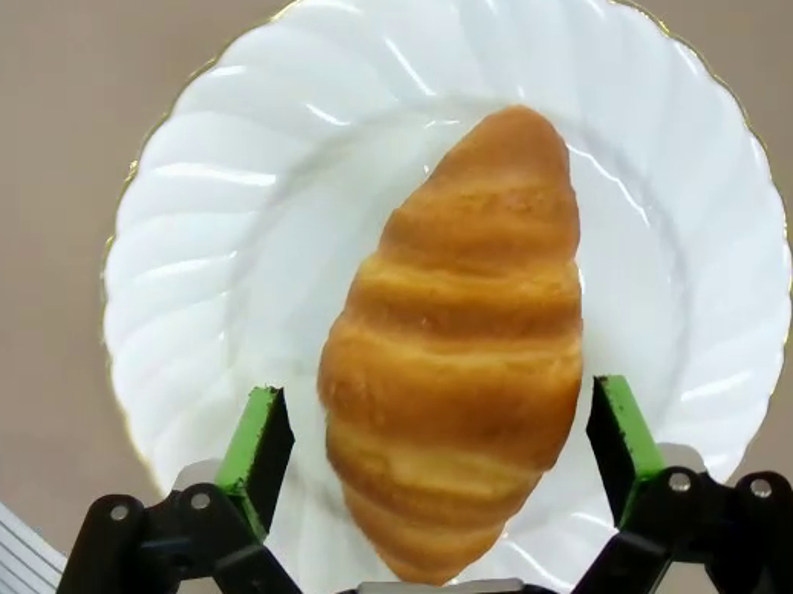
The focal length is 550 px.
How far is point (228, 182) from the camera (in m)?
0.150
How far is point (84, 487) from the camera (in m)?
0.179
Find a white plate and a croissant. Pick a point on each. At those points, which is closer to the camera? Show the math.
White plate: at (279, 164), depth: about 15.1 cm
Croissant: at (449, 371), depth: about 12.2 cm
Compare the depths: 12.2 < 15.1
Closer to the camera: croissant
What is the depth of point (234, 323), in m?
0.159
